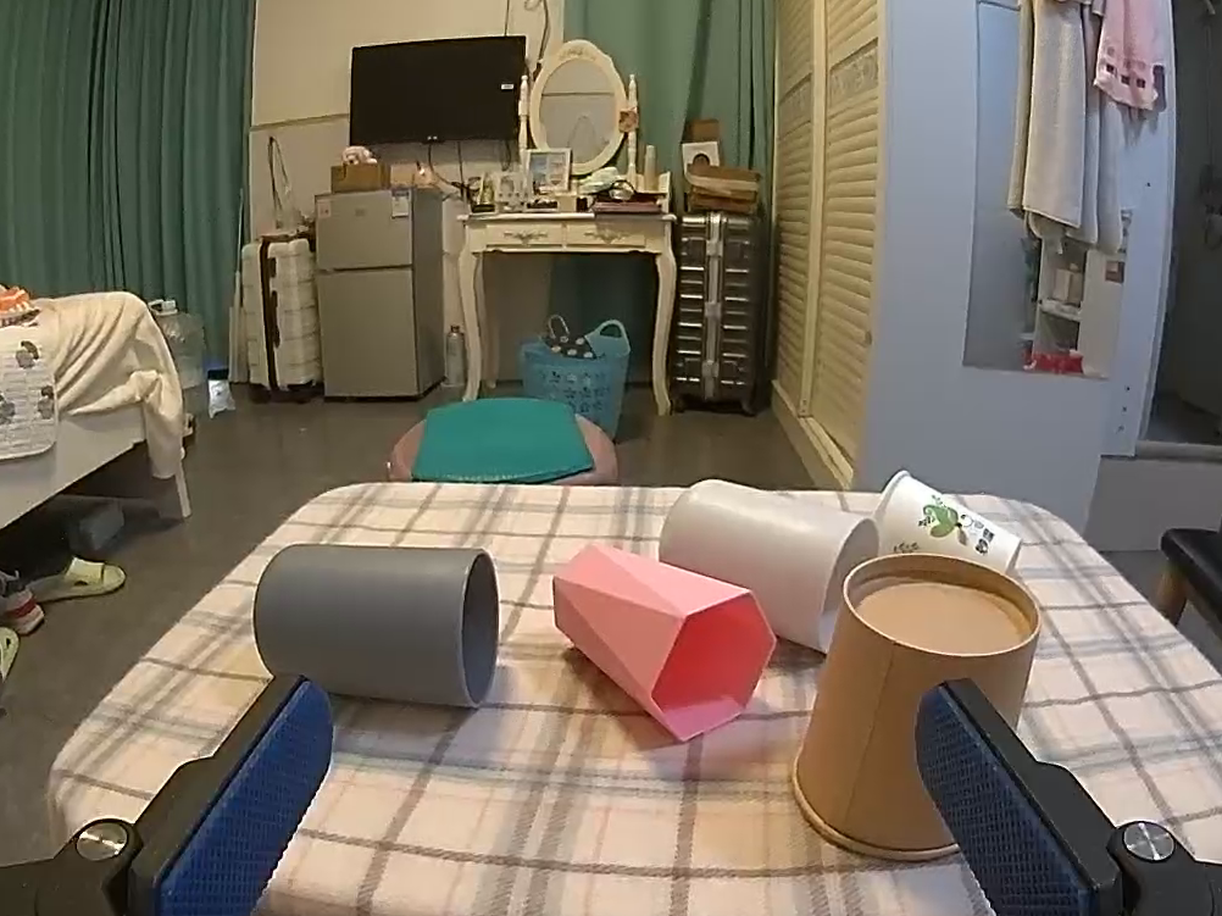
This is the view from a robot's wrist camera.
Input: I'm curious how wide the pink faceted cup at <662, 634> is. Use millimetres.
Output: Around 59 mm.
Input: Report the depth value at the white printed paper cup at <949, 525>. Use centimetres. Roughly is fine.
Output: Around 38 cm.
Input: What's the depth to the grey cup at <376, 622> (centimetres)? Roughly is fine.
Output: Around 30 cm.
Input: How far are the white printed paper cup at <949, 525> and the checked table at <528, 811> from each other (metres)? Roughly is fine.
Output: Around 0.26 m.
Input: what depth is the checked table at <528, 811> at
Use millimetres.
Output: Around 264 mm.
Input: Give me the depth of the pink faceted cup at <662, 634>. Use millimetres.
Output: Around 292 mm.
